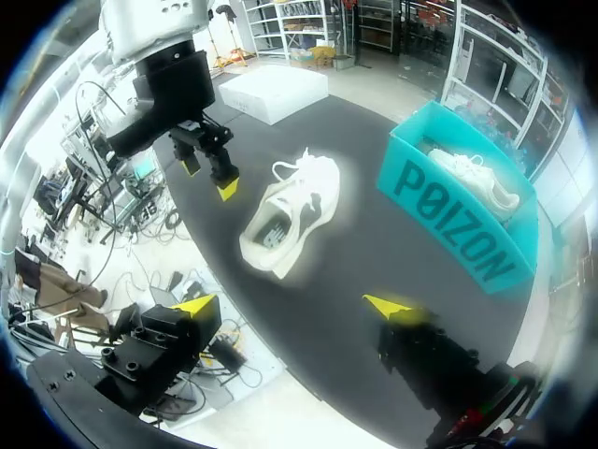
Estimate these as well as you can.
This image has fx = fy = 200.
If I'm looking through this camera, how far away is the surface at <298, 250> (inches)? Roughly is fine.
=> 15 inches.
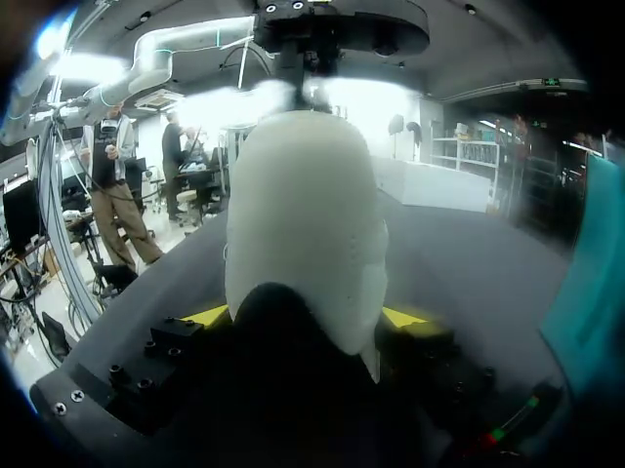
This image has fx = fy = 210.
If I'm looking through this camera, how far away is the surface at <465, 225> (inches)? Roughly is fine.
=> 12 inches.
